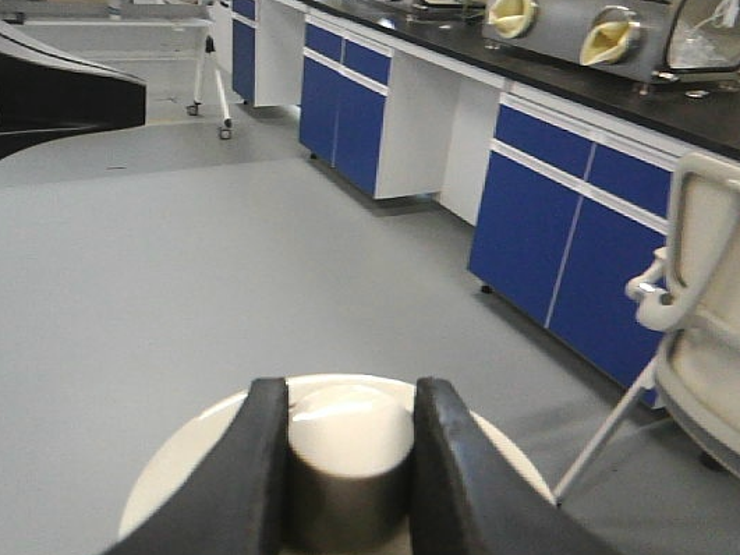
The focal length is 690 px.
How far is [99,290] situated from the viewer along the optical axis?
2113 mm

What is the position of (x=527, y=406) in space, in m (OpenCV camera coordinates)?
(0.414, 0.338, 1.818)

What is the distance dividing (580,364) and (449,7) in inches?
60.87

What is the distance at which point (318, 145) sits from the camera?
3129 millimetres

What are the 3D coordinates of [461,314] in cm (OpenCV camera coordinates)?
(29.8, 11.8, 220.4)

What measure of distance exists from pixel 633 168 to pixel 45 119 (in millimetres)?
1598

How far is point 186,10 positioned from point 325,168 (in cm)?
107.5

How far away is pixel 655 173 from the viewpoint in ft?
5.338

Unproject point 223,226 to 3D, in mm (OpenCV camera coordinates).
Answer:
(-558, -196, 2603)

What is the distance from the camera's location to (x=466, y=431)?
0.333 feet

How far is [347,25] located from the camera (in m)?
2.708

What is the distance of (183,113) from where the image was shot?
12.704 feet

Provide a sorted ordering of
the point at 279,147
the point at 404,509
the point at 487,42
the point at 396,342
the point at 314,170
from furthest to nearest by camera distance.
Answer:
1. the point at 279,147
2. the point at 314,170
3. the point at 487,42
4. the point at 396,342
5. the point at 404,509

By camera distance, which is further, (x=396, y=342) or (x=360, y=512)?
(x=396, y=342)

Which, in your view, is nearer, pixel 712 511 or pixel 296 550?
pixel 296 550

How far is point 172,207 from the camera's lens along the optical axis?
106.55 inches

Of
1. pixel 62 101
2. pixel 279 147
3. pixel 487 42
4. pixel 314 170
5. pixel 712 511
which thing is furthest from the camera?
pixel 279 147

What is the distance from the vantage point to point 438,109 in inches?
106.18

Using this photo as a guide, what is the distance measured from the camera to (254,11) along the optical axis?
356.3 centimetres

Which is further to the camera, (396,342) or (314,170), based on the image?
(314,170)

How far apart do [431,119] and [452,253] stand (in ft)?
1.818

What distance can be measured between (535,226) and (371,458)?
1.948 m

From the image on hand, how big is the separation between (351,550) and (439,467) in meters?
0.026
